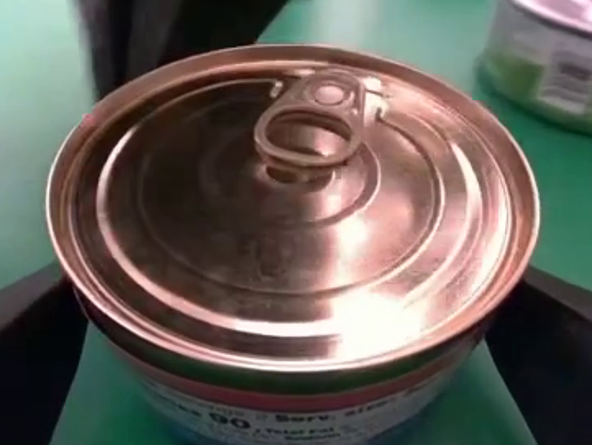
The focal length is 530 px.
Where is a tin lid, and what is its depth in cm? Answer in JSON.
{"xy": [292, 201], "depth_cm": 8.8}
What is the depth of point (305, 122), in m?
0.10
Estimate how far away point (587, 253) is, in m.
0.13
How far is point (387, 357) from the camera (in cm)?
6.7
